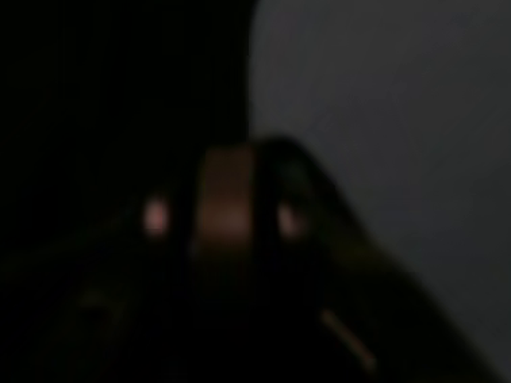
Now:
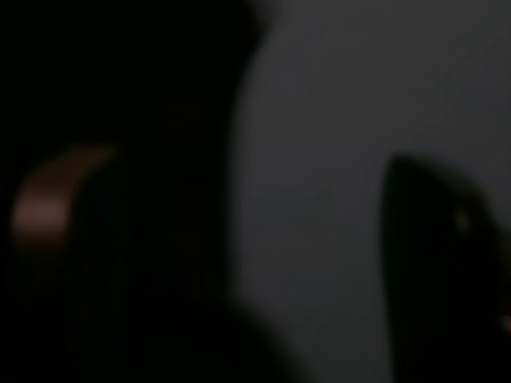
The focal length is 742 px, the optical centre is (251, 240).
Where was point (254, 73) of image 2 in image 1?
out of view
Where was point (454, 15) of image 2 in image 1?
out of view
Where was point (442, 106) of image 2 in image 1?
[462, 36]
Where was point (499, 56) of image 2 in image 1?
out of view
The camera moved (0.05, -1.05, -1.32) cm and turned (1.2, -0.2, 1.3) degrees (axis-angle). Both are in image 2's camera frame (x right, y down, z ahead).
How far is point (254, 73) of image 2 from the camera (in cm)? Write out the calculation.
Same point in image 1: out of view, so can't triangulate
Depth ≈ 18.6 cm
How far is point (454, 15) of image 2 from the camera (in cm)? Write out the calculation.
Same point in image 1: out of view, so can't triangulate
Depth ≈ 18.1 cm
